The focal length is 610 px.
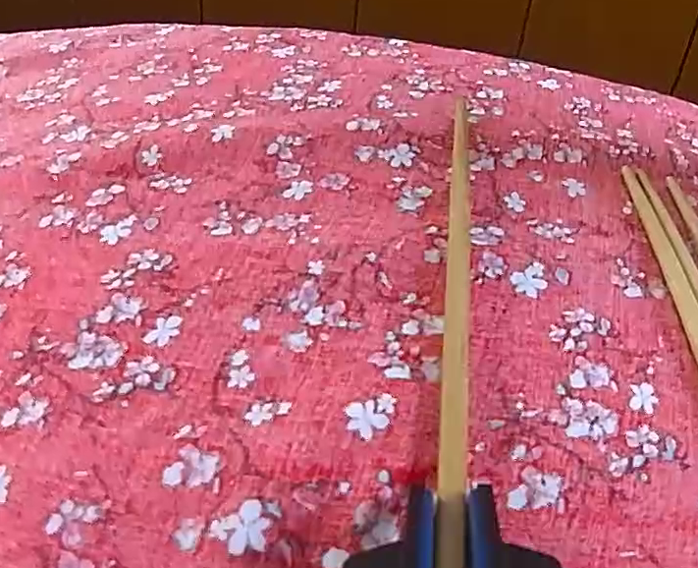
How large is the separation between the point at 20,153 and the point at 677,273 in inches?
9.91

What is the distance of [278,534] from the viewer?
0.387 ft

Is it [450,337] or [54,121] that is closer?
[450,337]

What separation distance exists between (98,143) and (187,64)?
0.07m

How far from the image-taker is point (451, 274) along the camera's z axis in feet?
0.54

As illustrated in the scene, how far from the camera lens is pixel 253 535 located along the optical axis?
118 millimetres

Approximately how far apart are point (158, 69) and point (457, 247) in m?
0.18

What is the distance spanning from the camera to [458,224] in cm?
18.3

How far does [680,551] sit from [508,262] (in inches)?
3.89

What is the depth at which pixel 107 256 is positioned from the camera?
17.7cm

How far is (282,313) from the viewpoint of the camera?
0.16 m

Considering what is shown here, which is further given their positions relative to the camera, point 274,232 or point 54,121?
point 54,121

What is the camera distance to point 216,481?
0.413 feet

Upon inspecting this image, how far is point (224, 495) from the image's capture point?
0.406ft

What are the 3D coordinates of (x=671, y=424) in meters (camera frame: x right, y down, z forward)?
(0.084, 0.036, 0.139)

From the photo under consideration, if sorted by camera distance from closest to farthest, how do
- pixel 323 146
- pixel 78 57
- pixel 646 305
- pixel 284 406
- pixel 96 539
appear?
pixel 96 539, pixel 284 406, pixel 646 305, pixel 323 146, pixel 78 57

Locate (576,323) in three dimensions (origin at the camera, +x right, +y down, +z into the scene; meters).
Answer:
(0.065, 0.011, 0.163)
